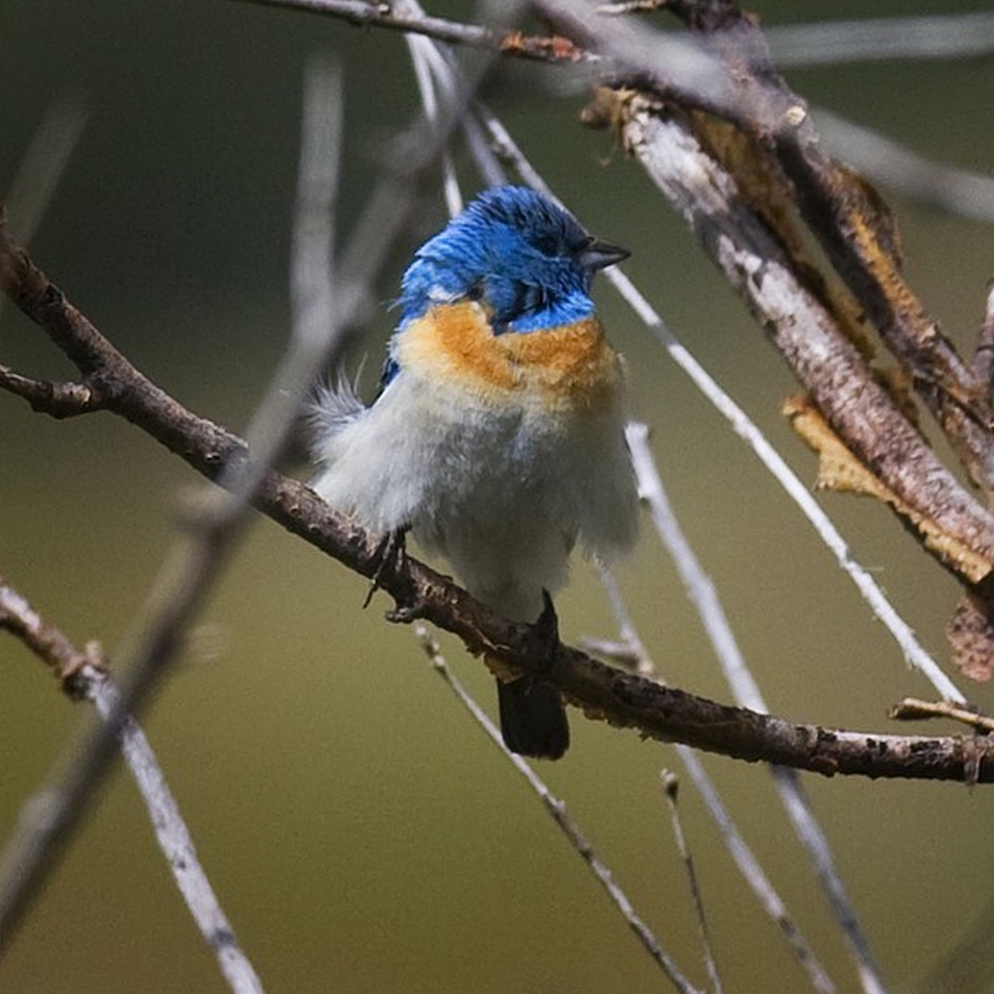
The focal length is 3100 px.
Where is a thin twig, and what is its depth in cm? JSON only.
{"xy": [794, 809], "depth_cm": 61.8}
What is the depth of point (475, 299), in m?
0.776
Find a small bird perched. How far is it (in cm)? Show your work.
Position in the image: (494, 425)
Edge pixels: (489, 192), (511, 748)
Size in the image = √((511 − 489)² + (748 − 192)²) = 556 px
True size ≈ 13.5 cm
Depth = focal length × true size ÷ size in the image = 3100 × 13.5 ÷ 556 = 75.3 cm
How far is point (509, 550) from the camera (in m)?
0.768
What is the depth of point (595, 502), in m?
0.755
